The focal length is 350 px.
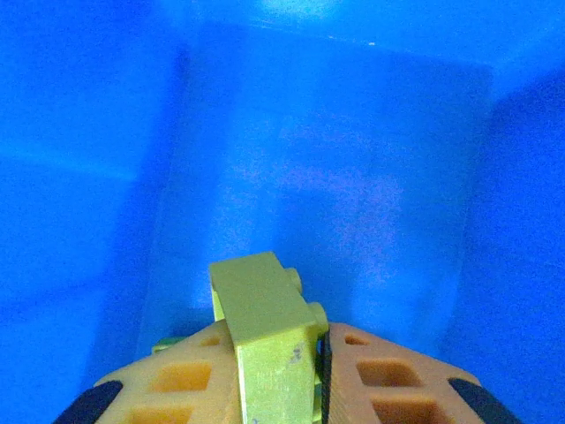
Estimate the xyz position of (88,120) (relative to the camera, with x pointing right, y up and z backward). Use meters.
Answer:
(-0.053, 0.026, -0.096)

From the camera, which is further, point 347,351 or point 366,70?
point 366,70

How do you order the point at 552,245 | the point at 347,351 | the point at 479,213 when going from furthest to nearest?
the point at 479,213 > the point at 552,245 > the point at 347,351

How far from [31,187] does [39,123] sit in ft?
0.050

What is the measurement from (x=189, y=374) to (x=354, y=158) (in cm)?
10.6

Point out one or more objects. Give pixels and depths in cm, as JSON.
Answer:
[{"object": "lime-green lego", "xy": [266, 328], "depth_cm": 7.3}]

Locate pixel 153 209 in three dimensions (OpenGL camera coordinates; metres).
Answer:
(-0.051, 0.001, -0.142)

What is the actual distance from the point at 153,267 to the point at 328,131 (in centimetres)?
9.5

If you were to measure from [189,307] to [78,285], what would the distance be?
0.052 meters

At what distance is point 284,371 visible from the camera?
0.252 feet

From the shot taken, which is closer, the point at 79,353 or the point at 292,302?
the point at 292,302

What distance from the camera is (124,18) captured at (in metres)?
0.102

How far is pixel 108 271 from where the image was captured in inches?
4.71

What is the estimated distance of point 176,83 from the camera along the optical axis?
14.1cm

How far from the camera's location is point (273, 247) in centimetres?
14.7

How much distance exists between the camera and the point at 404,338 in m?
0.143

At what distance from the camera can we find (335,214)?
0.479 ft

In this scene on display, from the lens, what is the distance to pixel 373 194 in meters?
0.145
